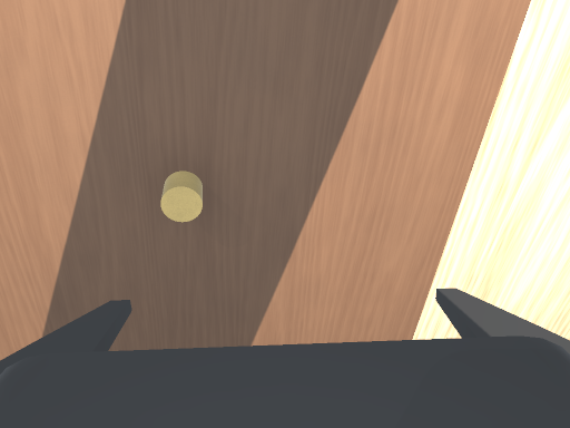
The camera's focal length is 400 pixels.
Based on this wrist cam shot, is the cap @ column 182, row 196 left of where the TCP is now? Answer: Yep
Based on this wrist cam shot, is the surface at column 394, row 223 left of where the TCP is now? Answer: Nope
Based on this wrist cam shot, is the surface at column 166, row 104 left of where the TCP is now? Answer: Yep
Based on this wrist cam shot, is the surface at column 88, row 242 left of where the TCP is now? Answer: Yep
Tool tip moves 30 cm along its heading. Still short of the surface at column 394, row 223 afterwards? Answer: Nope
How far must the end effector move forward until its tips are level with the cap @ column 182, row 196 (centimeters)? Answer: Around 10.5 cm
